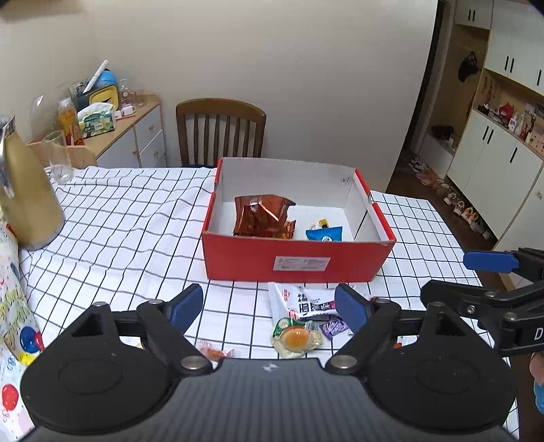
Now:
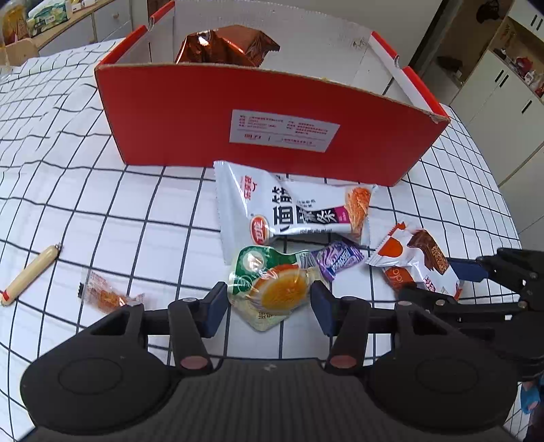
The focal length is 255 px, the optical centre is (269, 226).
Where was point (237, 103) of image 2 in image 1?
[278, 253]
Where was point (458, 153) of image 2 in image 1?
[429, 240]
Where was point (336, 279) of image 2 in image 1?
[334, 338]
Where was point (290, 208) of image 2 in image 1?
[307, 304]
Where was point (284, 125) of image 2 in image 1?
[301, 261]
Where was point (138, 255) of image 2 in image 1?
[226, 331]
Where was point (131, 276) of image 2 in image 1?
[223, 342]
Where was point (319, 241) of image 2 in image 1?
[324, 319]
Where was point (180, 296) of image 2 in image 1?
[252, 351]
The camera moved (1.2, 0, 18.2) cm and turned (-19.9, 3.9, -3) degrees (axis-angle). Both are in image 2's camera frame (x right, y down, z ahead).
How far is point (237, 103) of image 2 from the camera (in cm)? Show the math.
In image 1: (278, 253)
Lens distortion: too large to triangulate
Depth by eye ≈ 15.5 cm
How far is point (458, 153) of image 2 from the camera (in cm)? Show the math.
In image 1: (429, 240)
Lens distortion: too large to triangulate
Depth by eye ≈ 34.0 cm
